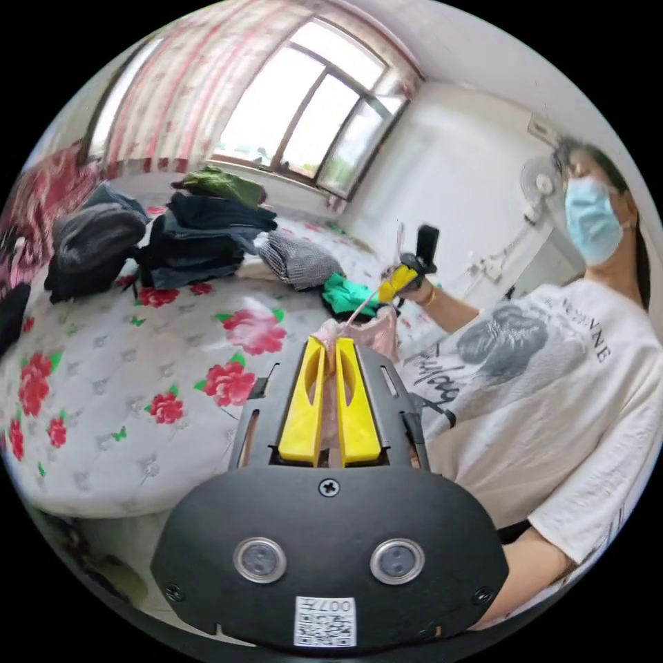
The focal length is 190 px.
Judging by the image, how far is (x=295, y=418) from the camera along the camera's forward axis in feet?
0.235

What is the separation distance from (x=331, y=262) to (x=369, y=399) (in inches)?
32.90

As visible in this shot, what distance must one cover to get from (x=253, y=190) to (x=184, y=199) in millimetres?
233

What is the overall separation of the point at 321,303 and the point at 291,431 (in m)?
0.794

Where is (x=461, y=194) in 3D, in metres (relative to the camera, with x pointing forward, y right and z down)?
(1.318, 1.210, -1.353)

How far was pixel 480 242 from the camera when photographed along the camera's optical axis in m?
1.346

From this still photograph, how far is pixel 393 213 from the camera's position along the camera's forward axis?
188.1 centimetres

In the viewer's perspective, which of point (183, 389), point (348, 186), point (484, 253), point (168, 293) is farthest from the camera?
point (348, 186)

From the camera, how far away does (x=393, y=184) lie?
5.688 ft

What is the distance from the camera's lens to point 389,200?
1841 mm

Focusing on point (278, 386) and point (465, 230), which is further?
point (465, 230)

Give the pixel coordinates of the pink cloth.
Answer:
(373, 332)

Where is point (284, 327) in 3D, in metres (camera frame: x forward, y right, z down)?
(0.624, -0.165, -0.028)

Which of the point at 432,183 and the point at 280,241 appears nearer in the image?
the point at 280,241

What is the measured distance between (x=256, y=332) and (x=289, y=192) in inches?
79.70

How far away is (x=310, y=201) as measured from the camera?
200.6 centimetres

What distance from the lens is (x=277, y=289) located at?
2.561 feet

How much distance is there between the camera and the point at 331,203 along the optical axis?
2112mm
